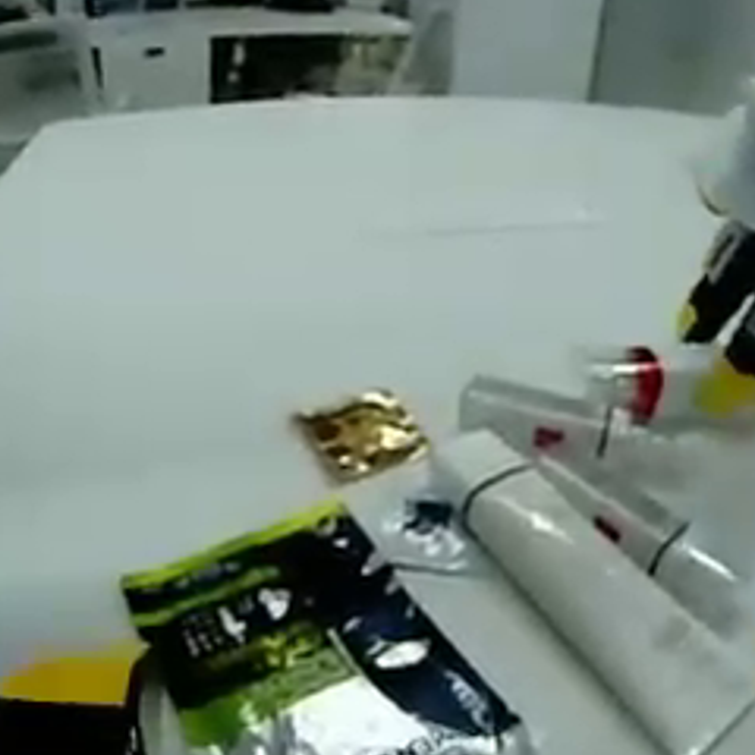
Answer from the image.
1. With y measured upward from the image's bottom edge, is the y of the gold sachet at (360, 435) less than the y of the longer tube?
no
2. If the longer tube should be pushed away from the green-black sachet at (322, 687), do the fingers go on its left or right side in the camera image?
left
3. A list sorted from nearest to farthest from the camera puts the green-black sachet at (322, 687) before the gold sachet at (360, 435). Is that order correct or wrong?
correct
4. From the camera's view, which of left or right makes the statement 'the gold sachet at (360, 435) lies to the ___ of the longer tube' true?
left
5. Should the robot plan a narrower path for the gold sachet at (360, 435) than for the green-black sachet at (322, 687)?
yes
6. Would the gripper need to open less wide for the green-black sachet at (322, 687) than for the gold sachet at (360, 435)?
no
